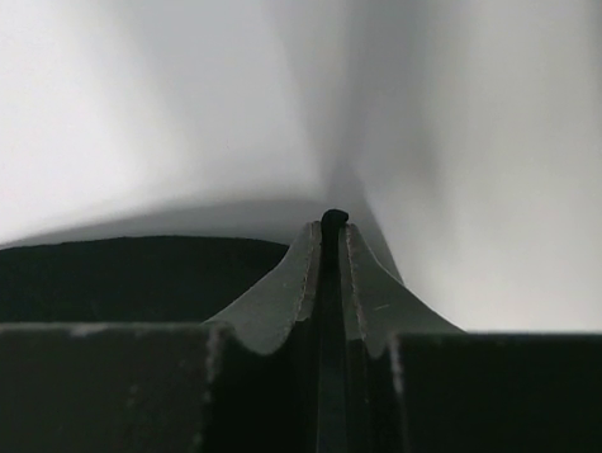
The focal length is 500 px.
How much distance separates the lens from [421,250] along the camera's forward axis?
0.18 meters

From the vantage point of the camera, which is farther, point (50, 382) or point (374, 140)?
point (374, 140)

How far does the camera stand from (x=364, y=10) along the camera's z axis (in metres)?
0.15

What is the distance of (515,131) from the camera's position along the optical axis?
155 millimetres

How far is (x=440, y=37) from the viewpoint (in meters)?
0.15

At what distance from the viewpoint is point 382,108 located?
0.533 feet

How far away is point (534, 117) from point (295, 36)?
0.268 feet

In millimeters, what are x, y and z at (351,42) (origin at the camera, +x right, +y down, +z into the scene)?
(16, -59, 154)

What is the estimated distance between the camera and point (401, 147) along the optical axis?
167 millimetres

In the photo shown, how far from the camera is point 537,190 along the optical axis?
16.1cm

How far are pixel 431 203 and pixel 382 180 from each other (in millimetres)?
20

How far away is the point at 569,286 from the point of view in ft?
0.56

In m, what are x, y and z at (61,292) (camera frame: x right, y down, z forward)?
(-0.105, 0.029, 0.222)

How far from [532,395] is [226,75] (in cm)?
15.6

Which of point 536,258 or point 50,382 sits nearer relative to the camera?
point 50,382

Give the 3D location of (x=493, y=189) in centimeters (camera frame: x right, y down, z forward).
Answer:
(6.7, -1.3, 16.5)

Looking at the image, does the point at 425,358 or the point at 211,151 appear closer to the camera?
the point at 425,358

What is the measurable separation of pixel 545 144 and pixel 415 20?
58 millimetres

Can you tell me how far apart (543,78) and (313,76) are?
7.3 cm

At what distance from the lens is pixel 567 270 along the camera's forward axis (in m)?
0.17

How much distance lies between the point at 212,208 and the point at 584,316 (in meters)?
0.15
